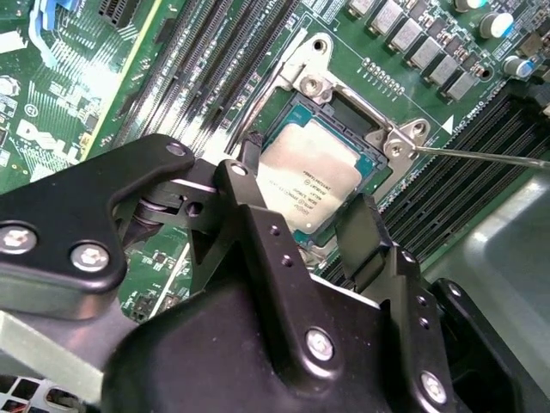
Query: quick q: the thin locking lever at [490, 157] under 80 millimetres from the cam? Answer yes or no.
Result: no
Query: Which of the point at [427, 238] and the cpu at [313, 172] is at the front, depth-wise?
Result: the cpu at [313, 172]
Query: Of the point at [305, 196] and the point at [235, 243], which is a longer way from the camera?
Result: the point at [305, 196]
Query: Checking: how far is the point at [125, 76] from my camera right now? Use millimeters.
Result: 103 millimetres
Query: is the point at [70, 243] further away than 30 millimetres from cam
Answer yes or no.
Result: yes
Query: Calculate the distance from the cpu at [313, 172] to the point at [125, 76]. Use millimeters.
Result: 81 millimetres
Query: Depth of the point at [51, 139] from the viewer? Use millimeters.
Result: 144 millimetres
